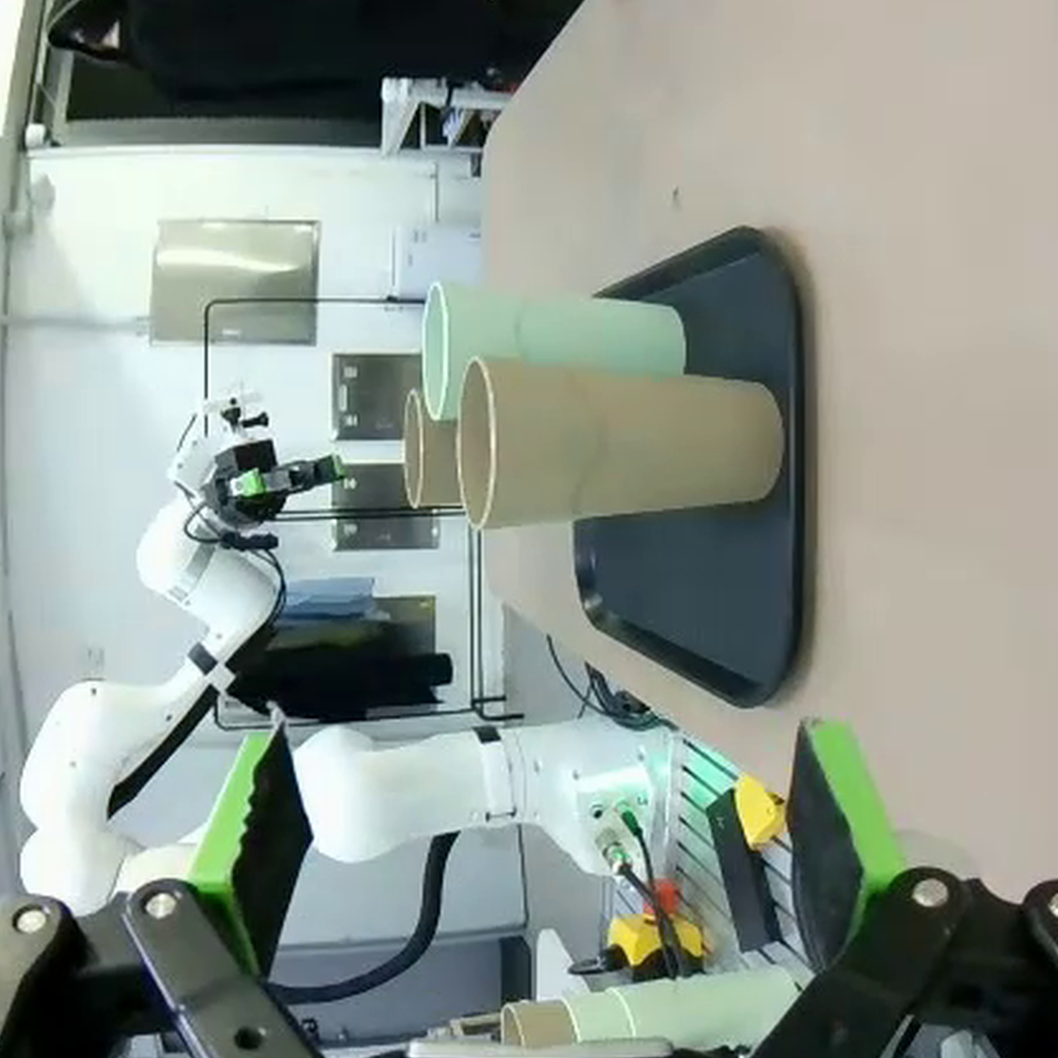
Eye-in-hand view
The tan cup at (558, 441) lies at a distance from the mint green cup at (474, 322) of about 14 cm.
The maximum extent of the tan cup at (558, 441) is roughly 17 cm.
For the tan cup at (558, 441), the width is 7 cm.
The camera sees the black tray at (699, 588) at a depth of 56 cm.
